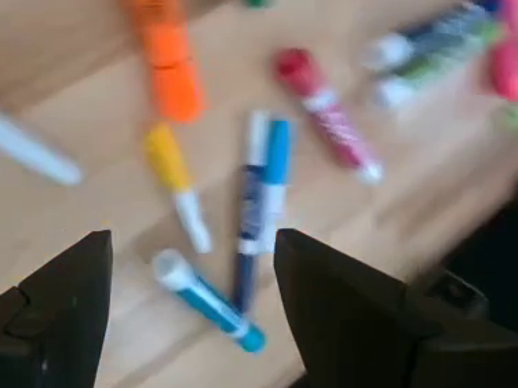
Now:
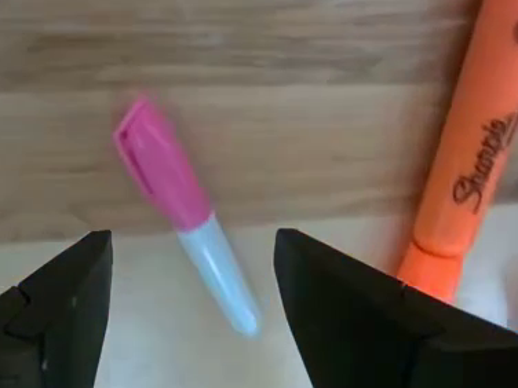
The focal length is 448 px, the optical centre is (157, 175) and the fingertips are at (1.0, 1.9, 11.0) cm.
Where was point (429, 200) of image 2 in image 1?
[141, 31]
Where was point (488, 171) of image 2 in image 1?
out of view
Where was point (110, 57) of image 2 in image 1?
out of view
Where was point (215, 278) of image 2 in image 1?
[24, 153]
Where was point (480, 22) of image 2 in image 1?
out of view
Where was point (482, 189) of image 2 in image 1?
[167, 7]
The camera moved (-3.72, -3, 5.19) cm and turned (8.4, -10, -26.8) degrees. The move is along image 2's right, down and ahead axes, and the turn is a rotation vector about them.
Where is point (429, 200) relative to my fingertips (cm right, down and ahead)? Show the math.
Same point in image 1: (141, 31)
Lens distortion: small
Without the rotation = (141, 31) rotated by (-8.4, 10, 26.8) degrees = (267, 122)
Shift in x = 267 - 429 = -162 px
Pixels from centre = 267 - 157 = 110 px
Depth = (focal length * move right - pixels from centre * move ahead) / shift = (448 * (-3.72) - 110 * 5.19) / (-162) = (-1666.56 - 570.9) / (-162) = -2237.46 / (-162) = 13.8 cm
Right of the camera = (x - centre x) * depth / focal length = (429 - 157) * 13.8 / 448 = 8.4 cm
Down from the camera = (y - centre y) * depth / focal length = (200 - 175) * 13.8 / 448 = 0.8 cm
From the fingertips = (right, down, depth) - fingertips = (8.4, 0.8, 13.8) - (1.0, 1.9, 11.0) = (7.4, -1.1, 2.8) cm
Between the fingers? no
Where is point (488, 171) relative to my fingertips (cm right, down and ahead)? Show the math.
Same point in image 1: out of view, so can't triangulate
Depth ~ 12.8 cm
Right of the camera = (x - centre x) * depth / focal length = (488 - 157) * 12.8 / 448 = 9.5 cm
Down from the camera = (y - centre y) * depth / focal length = (171 - 175) * 12.8 / 448 = -0.1 cm
From the fingertips = (right, down, depth) - fingertips = (9.5, -0.1, 12.8) - (1.0, 1.9, 11.0) = (8.5, -2.0, 1.8) cm
Between the fingers? no
